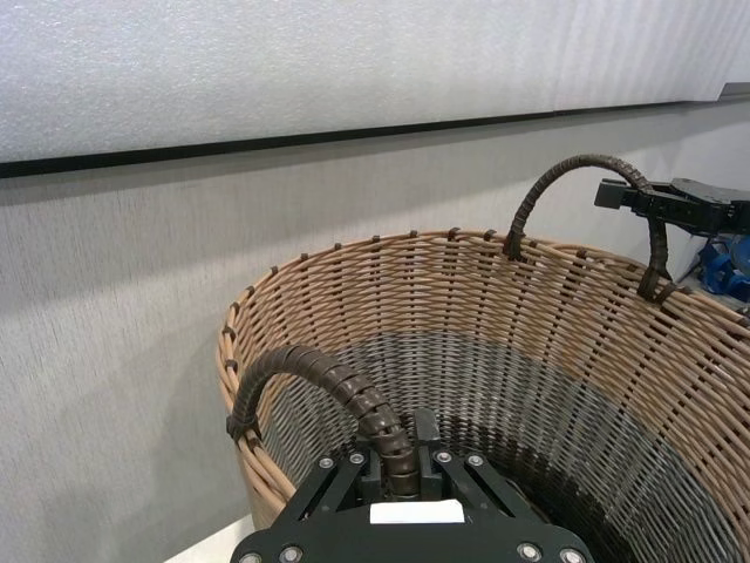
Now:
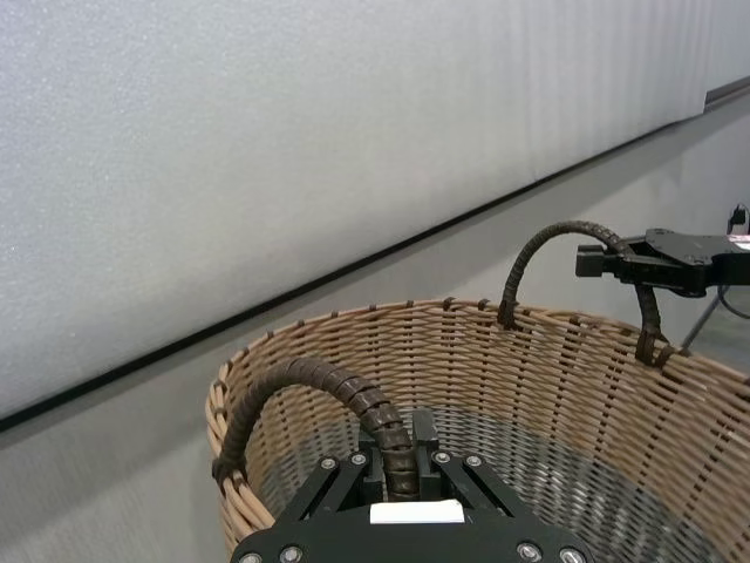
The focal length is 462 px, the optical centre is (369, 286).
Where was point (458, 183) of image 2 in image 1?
[481, 82]
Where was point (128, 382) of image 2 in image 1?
[63, 186]
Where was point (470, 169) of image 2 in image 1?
[496, 70]
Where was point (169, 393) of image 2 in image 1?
[113, 216]
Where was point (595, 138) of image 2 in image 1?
[618, 89]
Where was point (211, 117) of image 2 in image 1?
out of view
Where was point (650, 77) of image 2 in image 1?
[686, 43]
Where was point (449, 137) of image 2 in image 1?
[486, 23]
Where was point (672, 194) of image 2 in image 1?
[662, 177]
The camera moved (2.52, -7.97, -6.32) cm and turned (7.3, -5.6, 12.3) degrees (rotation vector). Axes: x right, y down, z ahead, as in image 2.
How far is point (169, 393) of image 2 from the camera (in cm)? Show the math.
Same point in image 1: (113, 216)
Lens distortion: small
Corrected for the turn = (113, 216) rotated by (-7.3, 5.6, -12.3) degrees = (167, 325)
Disparity in y = 325 - 393 = -68 px
Pixels from centre = 325 - 286 = 39 px
Depth = (focal length * move down - pixels from centre * move ahead) / disparity = (462 * (-7.97) - 39 * (-6.32)) / (-68) = (-3682.14 - (-246.48)) / (-68) = -3435.66 / (-68) = 50.5 cm
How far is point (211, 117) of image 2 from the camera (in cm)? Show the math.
Same point in image 1: out of view, so can't triangulate
Depth by eye: about 46.5 cm
